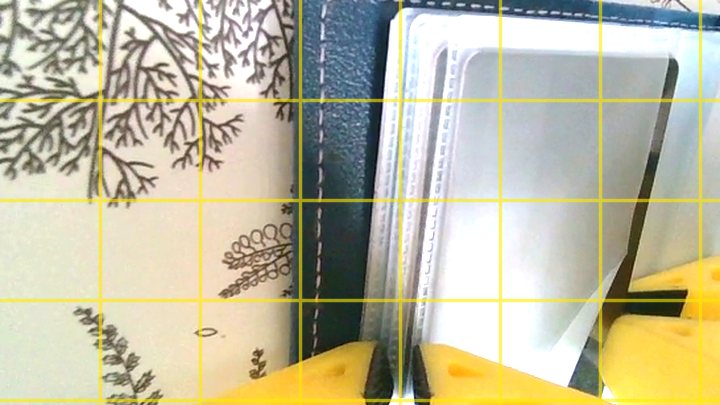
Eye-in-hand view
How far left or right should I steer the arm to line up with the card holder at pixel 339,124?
left: 0.9cm
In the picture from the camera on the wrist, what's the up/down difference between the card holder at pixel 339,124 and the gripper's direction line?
up: 4.6cm
